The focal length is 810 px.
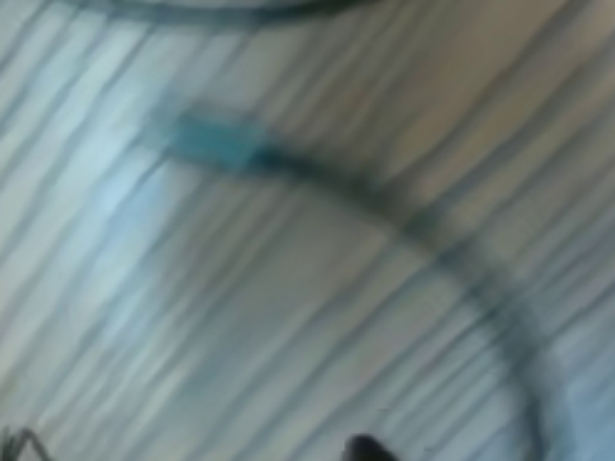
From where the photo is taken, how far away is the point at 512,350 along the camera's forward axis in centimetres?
21.1

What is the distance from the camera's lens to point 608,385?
0.702 ft

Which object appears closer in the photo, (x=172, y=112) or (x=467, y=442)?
(x=172, y=112)

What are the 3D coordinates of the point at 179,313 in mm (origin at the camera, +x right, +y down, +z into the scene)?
(-33, 21, 204)

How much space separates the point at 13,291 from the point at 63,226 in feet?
0.072

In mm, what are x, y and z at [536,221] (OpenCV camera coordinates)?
(54, -2, 204)

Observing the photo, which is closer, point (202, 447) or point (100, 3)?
point (100, 3)

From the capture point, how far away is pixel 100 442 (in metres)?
0.210

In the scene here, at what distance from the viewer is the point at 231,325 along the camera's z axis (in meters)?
0.205

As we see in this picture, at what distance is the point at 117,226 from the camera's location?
19.9cm

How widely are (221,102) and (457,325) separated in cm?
8.0

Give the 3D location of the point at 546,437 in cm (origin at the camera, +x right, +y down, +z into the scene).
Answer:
(5.8, 5.1, 21.6)

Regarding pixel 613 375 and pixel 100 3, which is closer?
pixel 100 3

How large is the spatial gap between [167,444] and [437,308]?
0.078 metres

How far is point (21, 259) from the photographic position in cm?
19.9

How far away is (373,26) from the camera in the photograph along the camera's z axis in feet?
0.632

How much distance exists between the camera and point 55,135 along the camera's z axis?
0.193m

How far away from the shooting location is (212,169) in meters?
0.197

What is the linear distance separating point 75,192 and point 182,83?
3.8 cm

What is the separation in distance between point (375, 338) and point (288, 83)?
0.067m
